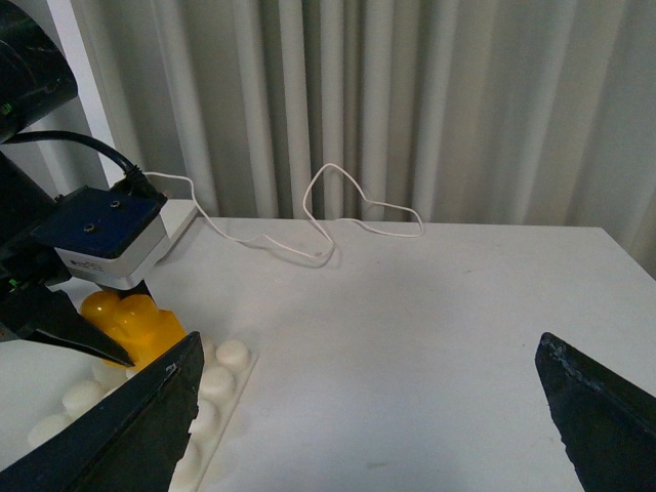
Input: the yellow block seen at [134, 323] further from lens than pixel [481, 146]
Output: No
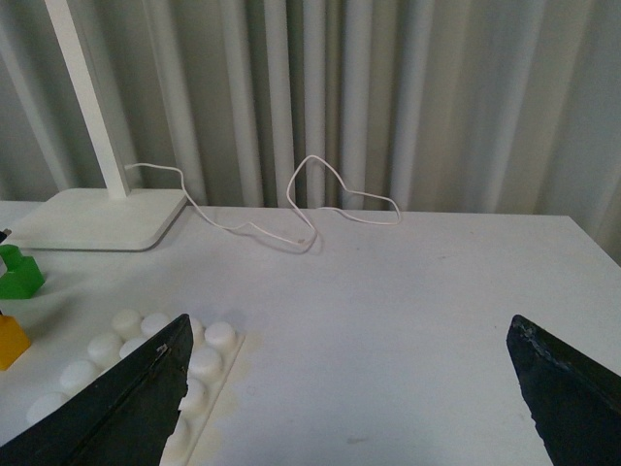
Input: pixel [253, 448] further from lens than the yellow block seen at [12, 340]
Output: No
